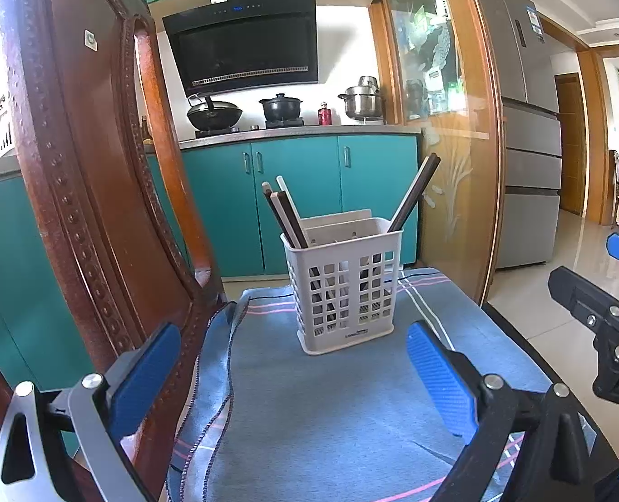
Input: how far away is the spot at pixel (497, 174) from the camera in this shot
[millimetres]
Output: 728 millimetres
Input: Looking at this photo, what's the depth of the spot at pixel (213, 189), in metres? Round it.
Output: 1.27 metres
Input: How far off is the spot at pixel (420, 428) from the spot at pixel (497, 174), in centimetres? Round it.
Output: 83 centimetres
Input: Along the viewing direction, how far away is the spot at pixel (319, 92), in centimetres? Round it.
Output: 157 centimetres
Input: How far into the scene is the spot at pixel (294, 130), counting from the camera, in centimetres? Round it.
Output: 121 centimetres
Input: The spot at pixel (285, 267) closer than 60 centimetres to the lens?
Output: no
